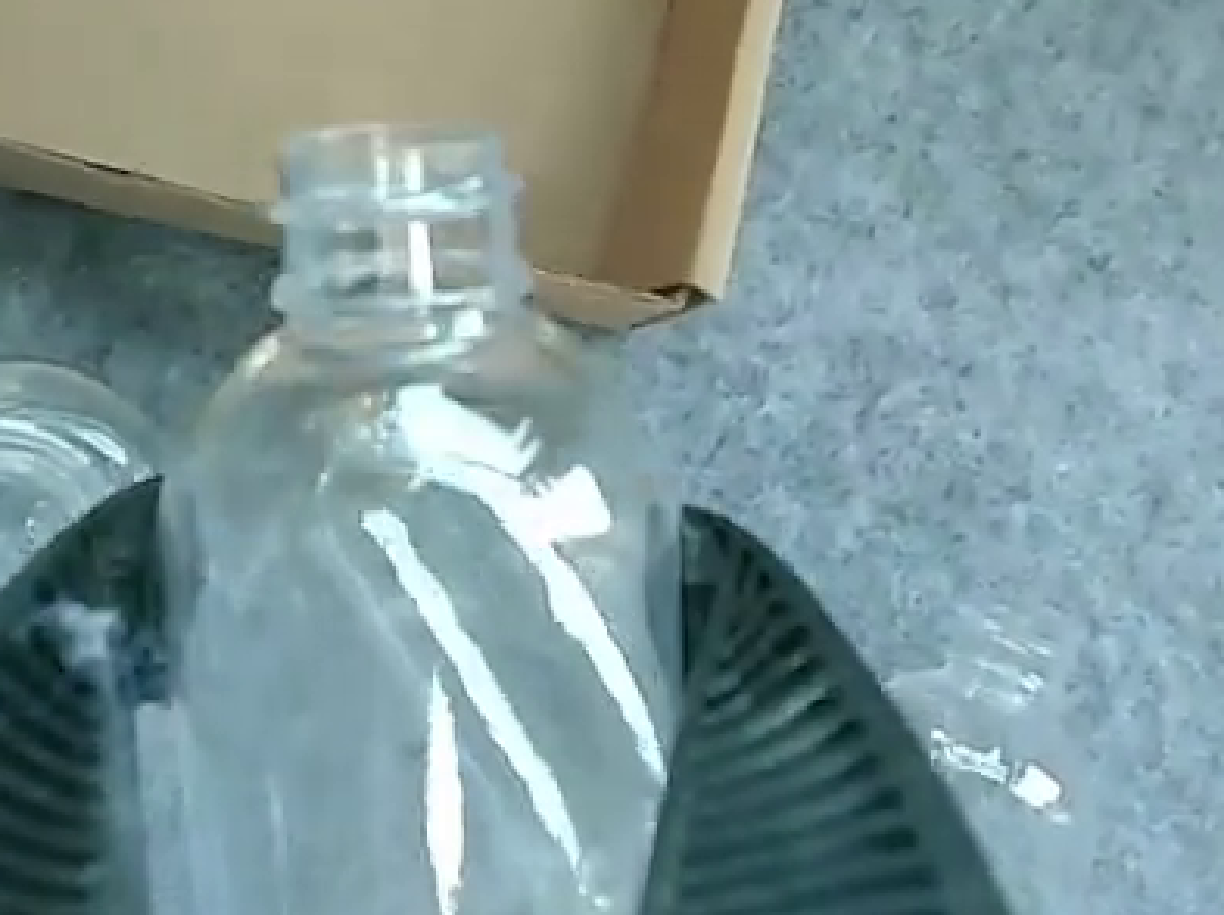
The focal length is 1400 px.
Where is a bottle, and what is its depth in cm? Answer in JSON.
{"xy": [422, 552], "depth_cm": 10.7}
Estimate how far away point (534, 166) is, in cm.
25.1
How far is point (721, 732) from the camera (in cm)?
9.6
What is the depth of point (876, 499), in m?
0.253
